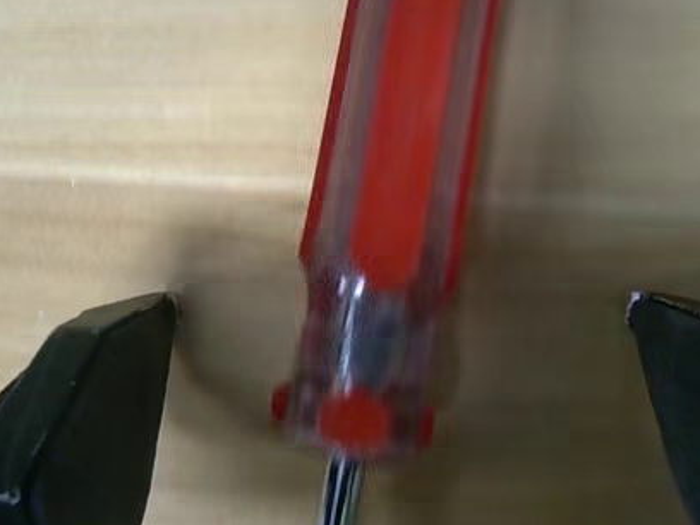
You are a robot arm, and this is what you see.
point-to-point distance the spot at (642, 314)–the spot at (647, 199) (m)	0.019
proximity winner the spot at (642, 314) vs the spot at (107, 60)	spot at (642, 314)
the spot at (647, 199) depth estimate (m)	0.106
